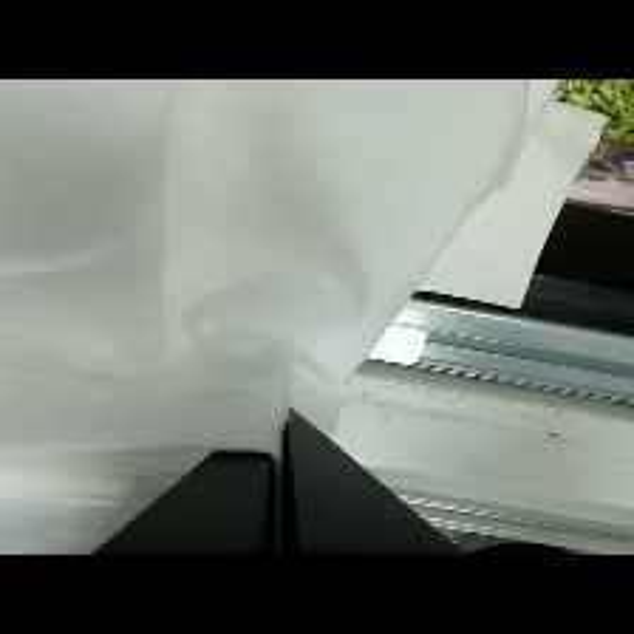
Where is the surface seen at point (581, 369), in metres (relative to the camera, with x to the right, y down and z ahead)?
(0.165, 0.010, 0.350)

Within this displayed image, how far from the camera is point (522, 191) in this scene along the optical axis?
28.6cm

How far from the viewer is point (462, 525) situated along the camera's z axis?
0.402 m

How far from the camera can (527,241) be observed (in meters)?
0.298

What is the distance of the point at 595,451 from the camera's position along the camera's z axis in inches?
14.66

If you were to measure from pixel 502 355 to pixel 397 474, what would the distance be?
0.311 ft

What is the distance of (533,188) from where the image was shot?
285 mm

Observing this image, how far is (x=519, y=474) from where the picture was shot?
383 mm

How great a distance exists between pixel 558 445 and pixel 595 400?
34 mm

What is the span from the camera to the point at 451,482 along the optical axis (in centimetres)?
38.9

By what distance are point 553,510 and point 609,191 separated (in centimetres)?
19.8

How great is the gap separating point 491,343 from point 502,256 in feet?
0.198

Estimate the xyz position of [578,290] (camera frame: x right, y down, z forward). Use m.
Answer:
(0.153, -0.031, 0.328)

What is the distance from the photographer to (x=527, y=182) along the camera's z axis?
284 mm

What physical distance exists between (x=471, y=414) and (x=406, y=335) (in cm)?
6.4

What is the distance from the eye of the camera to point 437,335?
34.6 centimetres

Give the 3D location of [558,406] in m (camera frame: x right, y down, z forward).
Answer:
(0.158, 0.031, 0.362)

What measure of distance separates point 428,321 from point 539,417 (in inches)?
3.52
